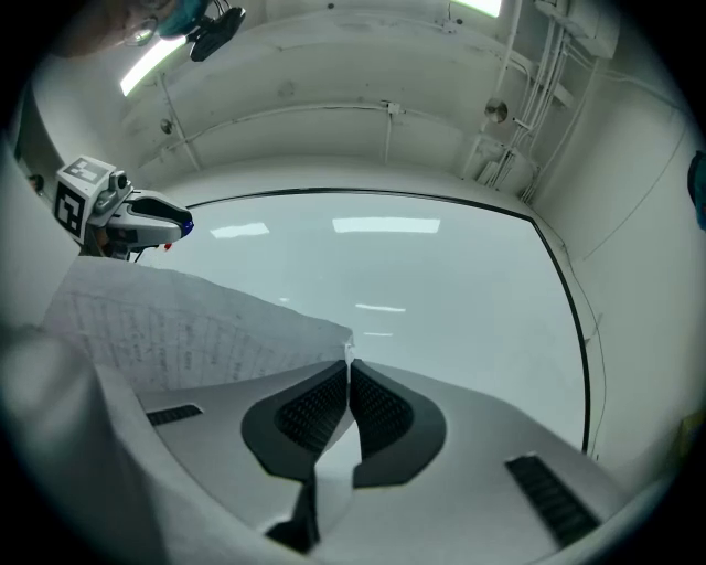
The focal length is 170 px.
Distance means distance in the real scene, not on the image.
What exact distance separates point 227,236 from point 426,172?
164.0cm

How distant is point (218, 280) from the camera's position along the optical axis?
0.246 metres

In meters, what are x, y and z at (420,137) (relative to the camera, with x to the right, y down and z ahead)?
(0.586, -1.243, 1.124)

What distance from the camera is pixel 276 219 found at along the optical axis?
1.035ft

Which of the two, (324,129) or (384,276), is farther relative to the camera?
(324,129)

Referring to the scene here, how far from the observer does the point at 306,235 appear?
0.286 metres

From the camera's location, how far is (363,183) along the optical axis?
3.862 feet

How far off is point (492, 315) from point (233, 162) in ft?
7.902

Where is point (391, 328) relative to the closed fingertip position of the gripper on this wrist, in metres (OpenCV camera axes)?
(0.054, 0.007, 0.094)

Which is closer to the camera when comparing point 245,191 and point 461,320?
point 461,320

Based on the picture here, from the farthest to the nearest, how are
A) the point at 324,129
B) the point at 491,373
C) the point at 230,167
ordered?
the point at 230,167 > the point at 324,129 > the point at 491,373

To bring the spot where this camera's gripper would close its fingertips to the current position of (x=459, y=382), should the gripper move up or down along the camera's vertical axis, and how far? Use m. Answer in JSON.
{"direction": "down", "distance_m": 0.070}

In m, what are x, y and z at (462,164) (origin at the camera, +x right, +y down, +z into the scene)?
(1.021, -1.079, 1.205)

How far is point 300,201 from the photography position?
34.3cm

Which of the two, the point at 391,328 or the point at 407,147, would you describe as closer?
the point at 391,328

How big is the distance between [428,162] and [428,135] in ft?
0.872

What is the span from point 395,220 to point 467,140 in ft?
5.382

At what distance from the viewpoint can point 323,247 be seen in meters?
0.270

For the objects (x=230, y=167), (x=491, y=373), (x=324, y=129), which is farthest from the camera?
(x=230, y=167)

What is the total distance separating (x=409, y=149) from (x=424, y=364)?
5.620ft

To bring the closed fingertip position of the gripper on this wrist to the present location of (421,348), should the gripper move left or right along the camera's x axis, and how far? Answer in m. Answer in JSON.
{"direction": "right", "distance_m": 0.090}

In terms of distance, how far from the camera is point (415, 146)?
1.201m

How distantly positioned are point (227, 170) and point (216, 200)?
163.1cm

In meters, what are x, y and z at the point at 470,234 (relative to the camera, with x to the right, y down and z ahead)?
(0.225, -0.088, 0.276)

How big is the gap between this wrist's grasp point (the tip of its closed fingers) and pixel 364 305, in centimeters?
11.5

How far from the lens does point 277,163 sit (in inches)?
52.59

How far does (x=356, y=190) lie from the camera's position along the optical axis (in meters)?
0.351
